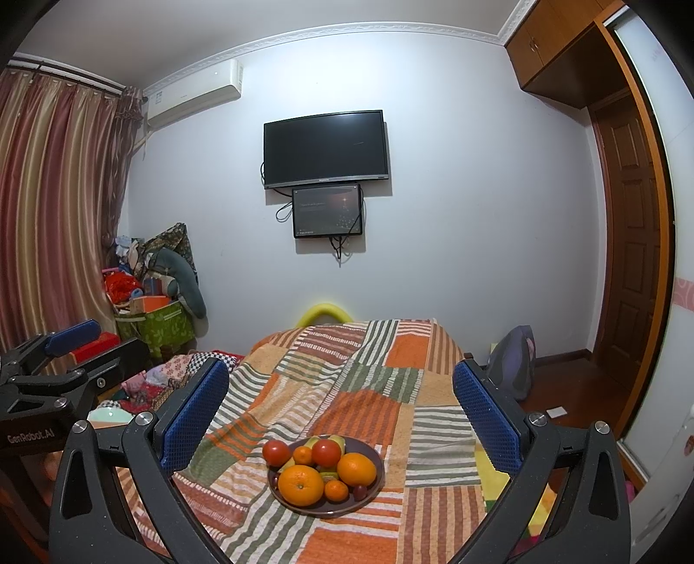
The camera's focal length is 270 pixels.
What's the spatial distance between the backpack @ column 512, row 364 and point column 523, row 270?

roughly 59.7 centimetres

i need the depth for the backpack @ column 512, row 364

roughly 126.3 centimetres

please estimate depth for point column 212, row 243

roughly 163.5 centimetres

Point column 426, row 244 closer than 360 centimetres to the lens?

yes

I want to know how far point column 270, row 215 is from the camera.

roughly 155.8 centimetres

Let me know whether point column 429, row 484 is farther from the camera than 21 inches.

no

